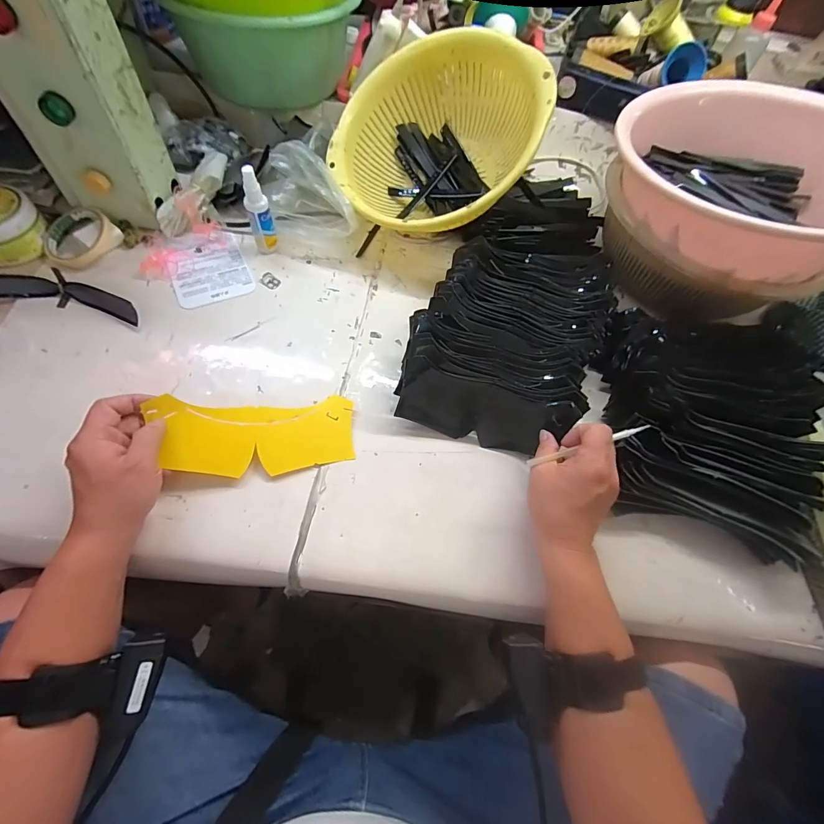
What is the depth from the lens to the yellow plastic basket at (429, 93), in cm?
54.9
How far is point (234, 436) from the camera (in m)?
0.407
